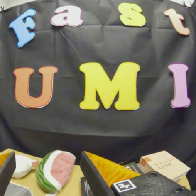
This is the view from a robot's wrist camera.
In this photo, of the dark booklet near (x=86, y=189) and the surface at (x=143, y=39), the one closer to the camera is the dark booklet near (x=86, y=189).
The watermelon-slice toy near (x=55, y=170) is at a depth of 0.446m.
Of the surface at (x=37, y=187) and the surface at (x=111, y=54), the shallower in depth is the surface at (x=37, y=187).
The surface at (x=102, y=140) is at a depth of 0.748m.
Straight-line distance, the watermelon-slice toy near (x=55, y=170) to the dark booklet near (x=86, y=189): 0.171m.
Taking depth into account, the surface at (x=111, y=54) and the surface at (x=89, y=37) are 0.191m apart.
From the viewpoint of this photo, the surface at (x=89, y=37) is 0.767m away.
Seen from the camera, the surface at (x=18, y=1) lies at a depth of 0.883m.
